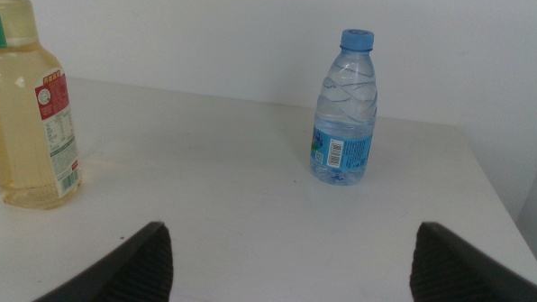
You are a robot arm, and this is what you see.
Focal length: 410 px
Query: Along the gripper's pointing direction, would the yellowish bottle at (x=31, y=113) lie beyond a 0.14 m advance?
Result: yes
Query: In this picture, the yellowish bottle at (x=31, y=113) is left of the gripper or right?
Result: left
